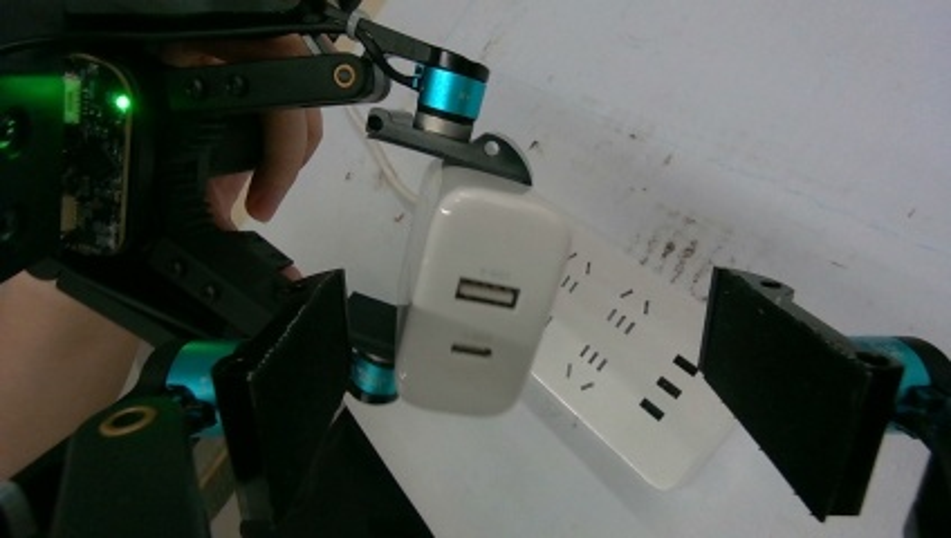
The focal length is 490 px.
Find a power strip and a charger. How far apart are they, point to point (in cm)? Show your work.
Power strip: pixel (640, 379), depth ≈ 25.3 cm
Charger: pixel (483, 297), depth ≈ 9.5 cm
Difference in the image plane ≈ 9.9 cm
Depth difference = 25.3 - 9.5 = 15.8 cm
Distance = √(difference in the image plane² + depth difference²) = √(9.9² + 15.8²) = 18.6 cm
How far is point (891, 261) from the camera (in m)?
0.234
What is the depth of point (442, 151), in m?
0.111
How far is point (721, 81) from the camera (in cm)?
30.8
